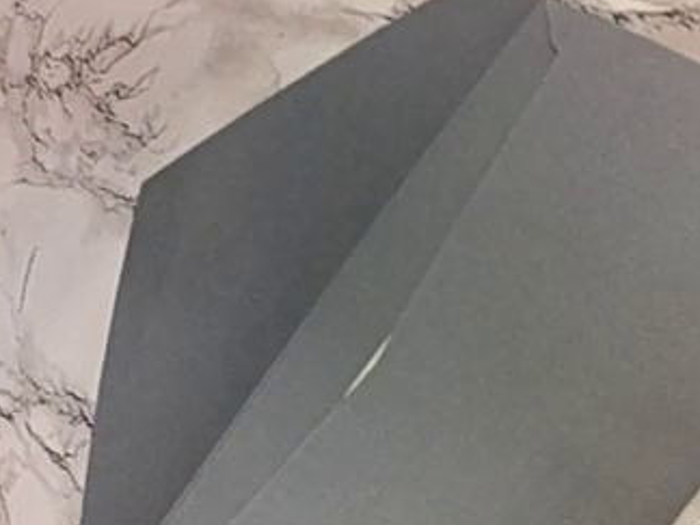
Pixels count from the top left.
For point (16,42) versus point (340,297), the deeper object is point (16,42).
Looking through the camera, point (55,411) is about 25.9 cm away.
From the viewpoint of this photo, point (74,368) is 25.9 cm away.
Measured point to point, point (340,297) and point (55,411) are 12.9 cm apart.
